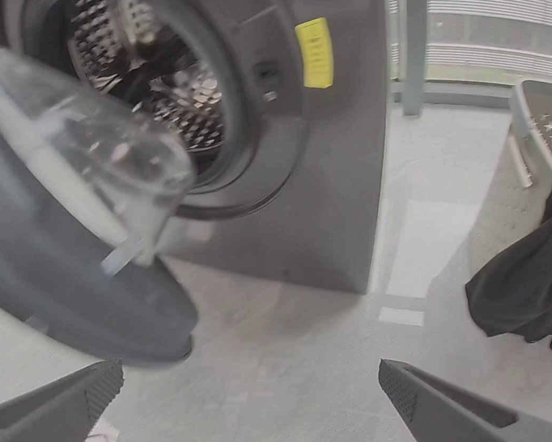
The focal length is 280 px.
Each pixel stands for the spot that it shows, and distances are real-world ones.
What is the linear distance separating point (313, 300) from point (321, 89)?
449 millimetres

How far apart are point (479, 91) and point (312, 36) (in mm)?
956

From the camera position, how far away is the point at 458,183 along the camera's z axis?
0.656 metres

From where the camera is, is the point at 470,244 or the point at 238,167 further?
the point at 470,244

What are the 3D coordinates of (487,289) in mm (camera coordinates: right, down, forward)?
(282, 89, 316)

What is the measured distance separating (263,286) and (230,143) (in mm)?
394

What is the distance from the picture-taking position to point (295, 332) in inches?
21.14

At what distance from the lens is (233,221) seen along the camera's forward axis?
1.428 ft

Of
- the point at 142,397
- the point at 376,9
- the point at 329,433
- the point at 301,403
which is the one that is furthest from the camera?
the point at 142,397

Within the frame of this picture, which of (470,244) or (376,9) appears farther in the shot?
(470,244)

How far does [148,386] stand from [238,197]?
0.483 meters

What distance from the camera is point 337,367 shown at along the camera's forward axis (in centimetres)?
47.9

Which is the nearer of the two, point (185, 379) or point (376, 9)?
point (376, 9)

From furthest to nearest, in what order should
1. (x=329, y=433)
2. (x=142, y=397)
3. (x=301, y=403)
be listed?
(x=142, y=397) > (x=301, y=403) > (x=329, y=433)

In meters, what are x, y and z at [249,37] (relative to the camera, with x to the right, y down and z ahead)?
(-0.018, -0.147, 0.197)

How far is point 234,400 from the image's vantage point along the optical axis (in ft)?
1.562

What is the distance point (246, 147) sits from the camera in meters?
0.299

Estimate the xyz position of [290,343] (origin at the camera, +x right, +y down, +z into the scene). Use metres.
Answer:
(0.033, 0.243, 0.526)

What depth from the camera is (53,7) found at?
0.189 meters

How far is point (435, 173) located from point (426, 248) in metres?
0.241

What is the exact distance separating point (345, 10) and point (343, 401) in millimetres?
546

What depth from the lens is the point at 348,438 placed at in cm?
39.7

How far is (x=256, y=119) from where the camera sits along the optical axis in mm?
266
